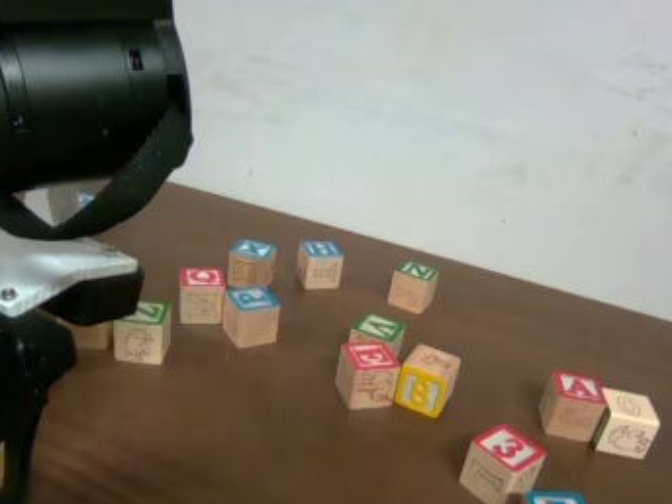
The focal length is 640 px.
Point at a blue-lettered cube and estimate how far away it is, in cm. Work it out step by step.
Location: (251, 310)
Opposite edges: (251, 289), (251, 346)
Size in pixels = 346 − 289 = 57 px
True size ≈ 4.0 cm
Depth = focal length × true size / size in pixels = 640 × 4.0 / 57 = 44.9 cm
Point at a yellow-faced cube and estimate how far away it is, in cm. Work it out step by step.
Location: (432, 369)
Opposite edges: (415, 408), (438, 352)
Size in pixels = √((438 − 415)² + (408 − 352)²) = 61 px
True size ≈ 3.9 cm
Depth = focal length × true size / size in pixels = 640 × 3.9 / 61 = 40.9 cm
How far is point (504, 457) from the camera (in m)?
0.34
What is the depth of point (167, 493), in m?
0.32
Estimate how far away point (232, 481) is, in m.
0.34
